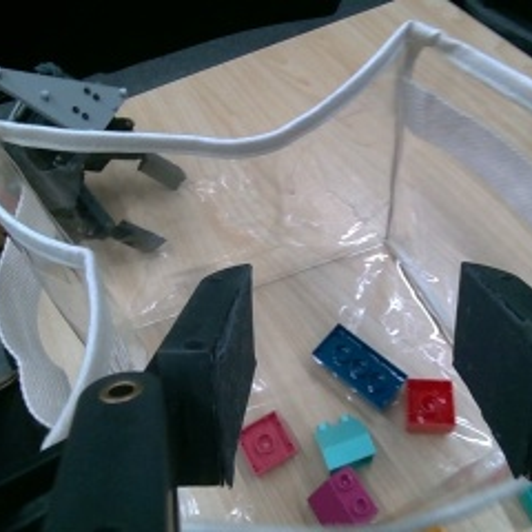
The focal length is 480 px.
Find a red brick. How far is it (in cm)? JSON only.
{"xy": [431, 404], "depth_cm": 32.3}
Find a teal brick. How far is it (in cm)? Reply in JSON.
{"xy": [344, 440], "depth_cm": 30.0}
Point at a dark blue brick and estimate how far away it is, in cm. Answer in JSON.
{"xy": [355, 364], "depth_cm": 34.5}
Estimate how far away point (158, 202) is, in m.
0.450
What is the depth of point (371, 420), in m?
0.337
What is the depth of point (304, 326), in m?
0.378
